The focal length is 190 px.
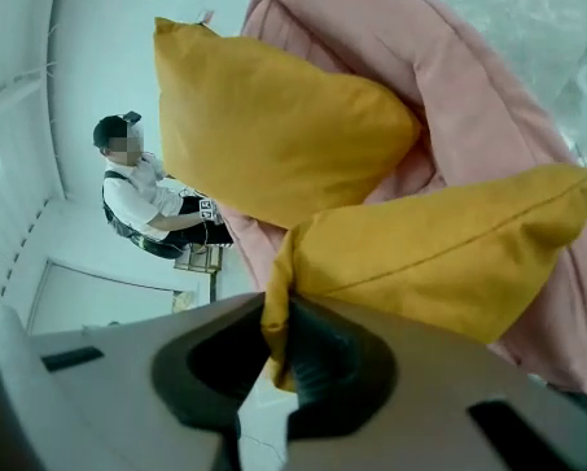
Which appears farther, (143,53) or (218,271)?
(218,271)

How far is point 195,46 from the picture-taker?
19.1 centimetres

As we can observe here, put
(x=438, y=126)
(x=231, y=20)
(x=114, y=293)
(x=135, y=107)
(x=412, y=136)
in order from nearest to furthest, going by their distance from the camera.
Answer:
(x=438, y=126) < (x=412, y=136) < (x=231, y=20) < (x=135, y=107) < (x=114, y=293)

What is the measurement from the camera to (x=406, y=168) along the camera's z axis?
1.136 ft

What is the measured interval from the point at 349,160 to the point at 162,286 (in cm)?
299.0

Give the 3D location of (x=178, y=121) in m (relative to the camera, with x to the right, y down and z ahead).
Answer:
(-0.218, -0.207, 0.286)

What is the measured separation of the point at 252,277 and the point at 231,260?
2.104 metres

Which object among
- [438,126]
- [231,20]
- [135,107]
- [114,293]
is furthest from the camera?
[114,293]

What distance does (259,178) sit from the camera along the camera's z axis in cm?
34.5

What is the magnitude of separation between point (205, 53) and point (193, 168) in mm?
228

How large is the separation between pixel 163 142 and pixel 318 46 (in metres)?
0.393

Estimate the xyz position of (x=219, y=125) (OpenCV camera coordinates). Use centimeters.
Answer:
(-12.1, -17.6, 26.8)

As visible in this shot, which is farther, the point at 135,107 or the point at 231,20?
the point at 135,107

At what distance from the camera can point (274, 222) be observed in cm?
47.2

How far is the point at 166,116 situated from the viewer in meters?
0.296

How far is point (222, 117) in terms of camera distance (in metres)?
0.258

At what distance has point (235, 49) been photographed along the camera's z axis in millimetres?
194

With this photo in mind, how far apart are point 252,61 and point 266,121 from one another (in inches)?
3.62

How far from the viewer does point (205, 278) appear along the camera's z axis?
285.0cm

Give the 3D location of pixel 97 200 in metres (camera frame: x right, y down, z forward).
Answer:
(-2.869, -0.361, 2.052)

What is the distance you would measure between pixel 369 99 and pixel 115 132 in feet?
3.757

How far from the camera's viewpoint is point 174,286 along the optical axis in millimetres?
2534

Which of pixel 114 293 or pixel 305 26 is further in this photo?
pixel 114 293
